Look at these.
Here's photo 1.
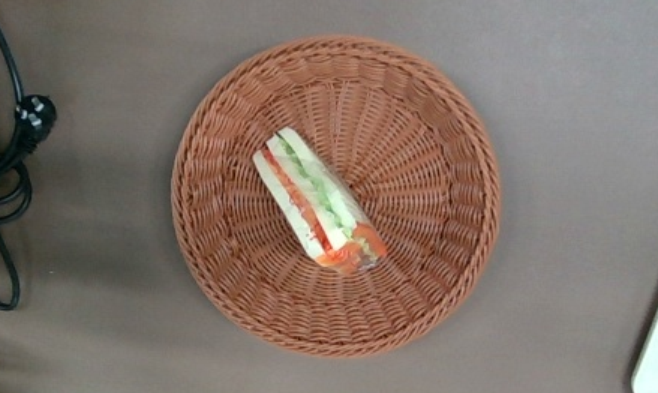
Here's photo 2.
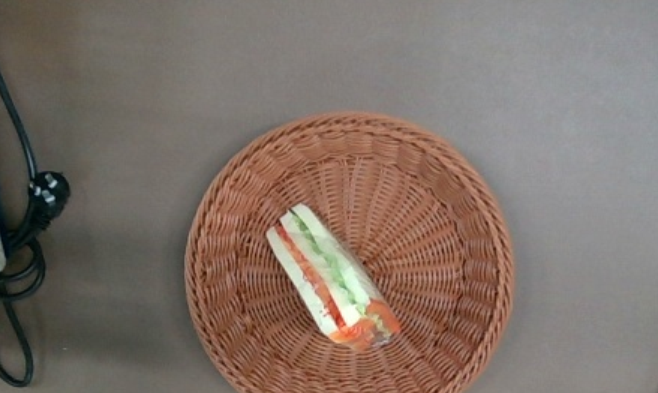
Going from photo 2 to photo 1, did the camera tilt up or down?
down

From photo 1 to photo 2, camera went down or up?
up

